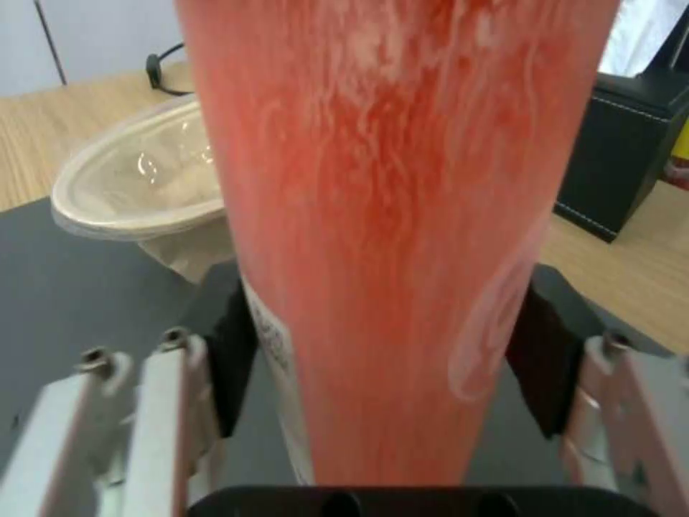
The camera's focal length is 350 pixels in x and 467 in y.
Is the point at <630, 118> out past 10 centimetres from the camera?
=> Yes
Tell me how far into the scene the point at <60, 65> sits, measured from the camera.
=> 85.8 centimetres
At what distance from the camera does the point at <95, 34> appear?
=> 87.4 centimetres
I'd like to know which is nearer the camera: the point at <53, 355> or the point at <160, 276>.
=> The point at <53, 355>
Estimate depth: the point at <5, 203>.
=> 32.2 centimetres
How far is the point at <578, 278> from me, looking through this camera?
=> 27.5 centimetres
